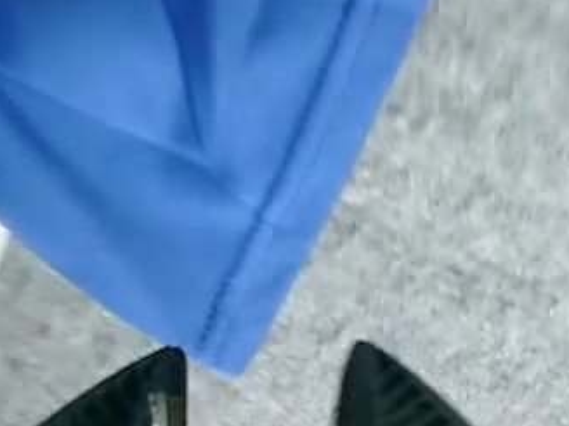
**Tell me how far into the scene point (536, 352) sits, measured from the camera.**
222 mm

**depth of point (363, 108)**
198 mm

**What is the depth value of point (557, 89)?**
203 mm

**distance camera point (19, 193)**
199 mm

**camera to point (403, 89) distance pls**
200 mm

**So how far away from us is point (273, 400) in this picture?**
222 mm

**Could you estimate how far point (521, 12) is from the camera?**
197 mm

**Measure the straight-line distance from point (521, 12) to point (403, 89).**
34 mm

